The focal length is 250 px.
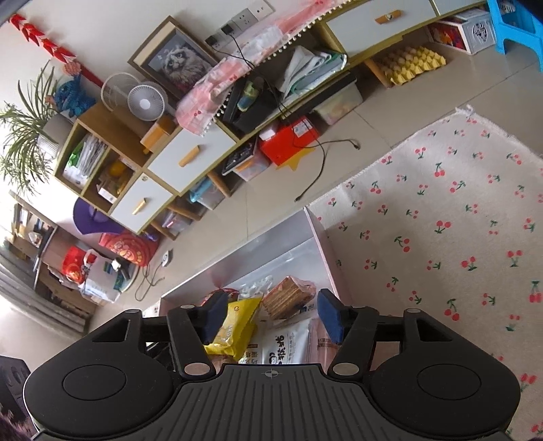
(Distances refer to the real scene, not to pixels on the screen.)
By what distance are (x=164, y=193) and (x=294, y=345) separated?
1.074m

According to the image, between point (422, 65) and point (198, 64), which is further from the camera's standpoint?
point (198, 64)

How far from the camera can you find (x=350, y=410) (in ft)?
0.139

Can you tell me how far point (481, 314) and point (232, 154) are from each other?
1058 mm

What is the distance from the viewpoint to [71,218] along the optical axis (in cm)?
141.9

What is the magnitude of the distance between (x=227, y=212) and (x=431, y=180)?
97.8 centimetres

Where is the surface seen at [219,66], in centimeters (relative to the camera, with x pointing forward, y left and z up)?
(79.4, 19.9, 63.2)

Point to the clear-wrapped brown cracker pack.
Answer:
(288, 299)

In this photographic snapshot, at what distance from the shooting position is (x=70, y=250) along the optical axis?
4.608ft

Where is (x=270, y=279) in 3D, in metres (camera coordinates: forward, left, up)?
(0.286, 0.002, -0.051)

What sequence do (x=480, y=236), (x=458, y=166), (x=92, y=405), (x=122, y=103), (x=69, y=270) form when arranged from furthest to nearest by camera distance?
(x=69, y=270), (x=122, y=103), (x=458, y=166), (x=480, y=236), (x=92, y=405)

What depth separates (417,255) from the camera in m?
0.197

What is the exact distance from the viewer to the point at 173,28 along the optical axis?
73.7 cm

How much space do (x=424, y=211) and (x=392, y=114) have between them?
0.744 metres

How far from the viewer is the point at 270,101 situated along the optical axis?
0.840m

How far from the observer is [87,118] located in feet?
2.561

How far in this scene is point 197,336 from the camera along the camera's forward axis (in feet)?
0.239

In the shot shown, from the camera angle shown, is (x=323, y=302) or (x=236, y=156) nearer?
(x=323, y=302)
